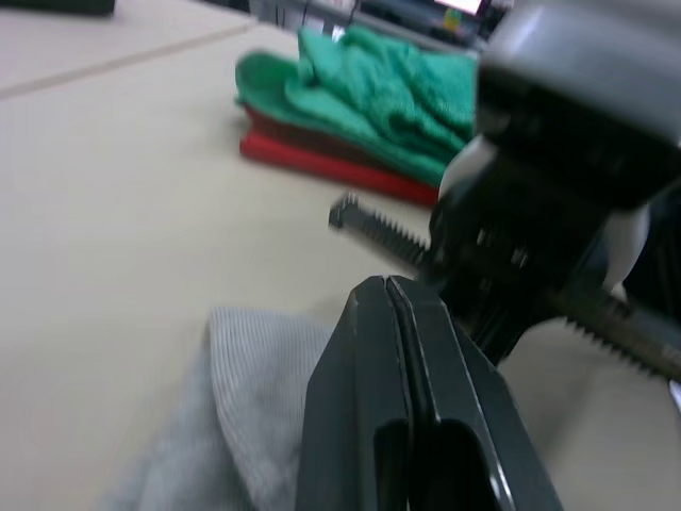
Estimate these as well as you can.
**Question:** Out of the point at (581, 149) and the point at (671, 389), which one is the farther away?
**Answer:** point at (671, 389)

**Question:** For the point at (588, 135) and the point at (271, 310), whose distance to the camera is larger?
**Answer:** point at (271, 310)

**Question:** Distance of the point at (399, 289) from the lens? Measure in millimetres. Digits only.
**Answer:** 79

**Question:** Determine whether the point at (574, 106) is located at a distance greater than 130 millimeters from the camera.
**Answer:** No

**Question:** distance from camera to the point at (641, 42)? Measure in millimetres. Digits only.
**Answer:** 69

